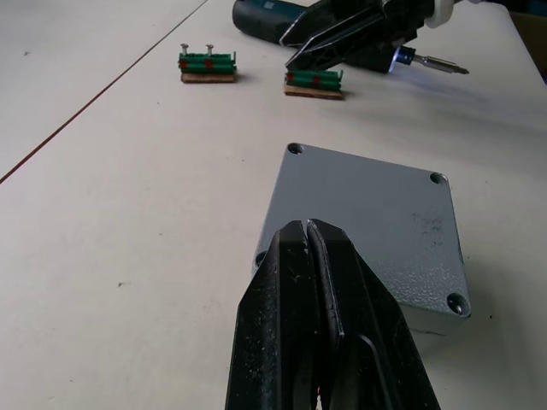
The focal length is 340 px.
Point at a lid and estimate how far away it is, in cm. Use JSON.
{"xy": [376, 223], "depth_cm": 13.0}
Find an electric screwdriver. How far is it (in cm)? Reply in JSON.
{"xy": [272, 18], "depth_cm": 32.7}
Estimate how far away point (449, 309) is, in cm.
11.3
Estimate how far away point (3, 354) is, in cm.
14.2
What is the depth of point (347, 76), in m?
0.312
